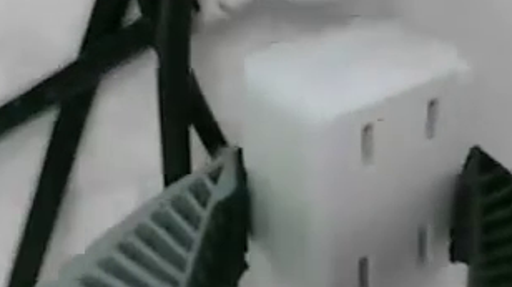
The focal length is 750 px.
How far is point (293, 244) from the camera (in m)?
0.105
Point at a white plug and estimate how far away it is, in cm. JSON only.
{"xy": [354, 120], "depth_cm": 9.5}
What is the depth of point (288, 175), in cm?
10.1
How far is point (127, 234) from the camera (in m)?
0.100
